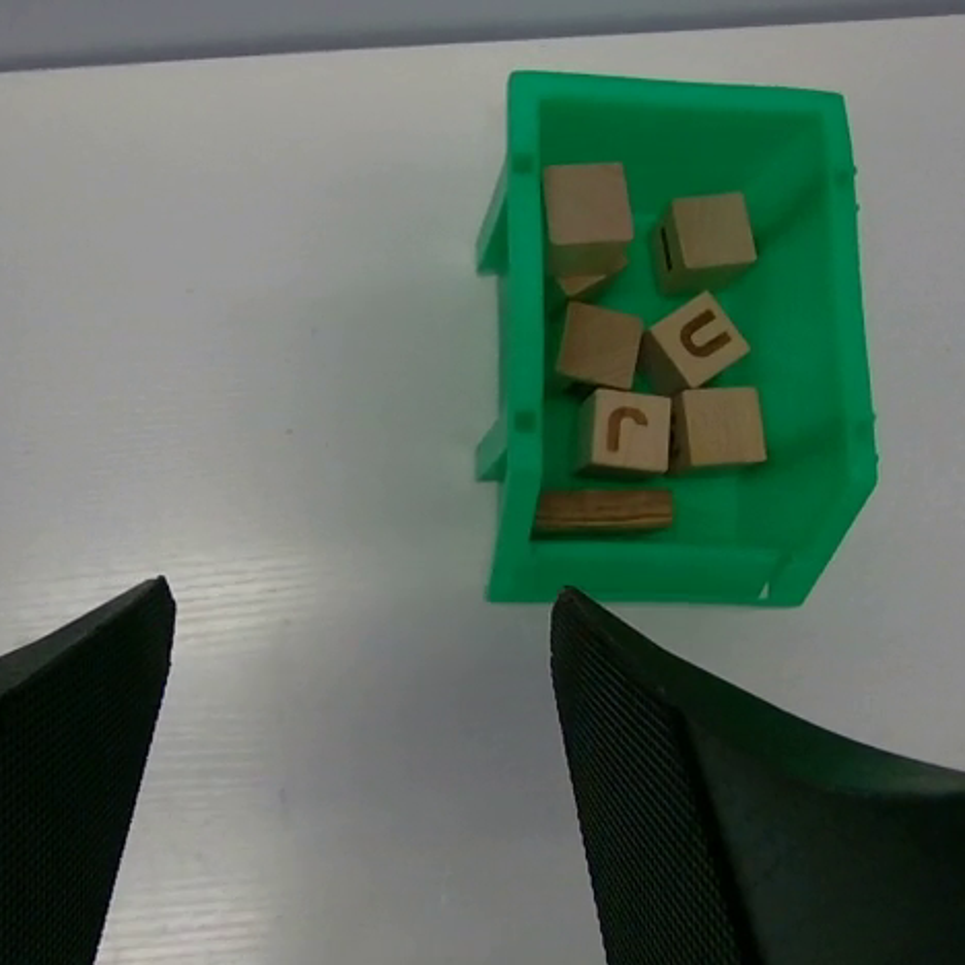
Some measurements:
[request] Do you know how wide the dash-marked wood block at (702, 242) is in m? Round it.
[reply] Approximately 0.04 meters.
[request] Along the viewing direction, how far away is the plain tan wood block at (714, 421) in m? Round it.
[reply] Approximately 0.30 meters.
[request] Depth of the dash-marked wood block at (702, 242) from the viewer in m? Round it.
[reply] Approximately 0.31 meters.
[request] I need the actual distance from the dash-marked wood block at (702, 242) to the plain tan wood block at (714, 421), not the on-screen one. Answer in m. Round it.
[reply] Approximately 0.07 meters.
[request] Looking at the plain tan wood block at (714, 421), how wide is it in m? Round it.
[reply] Approximately 0.03 meters.
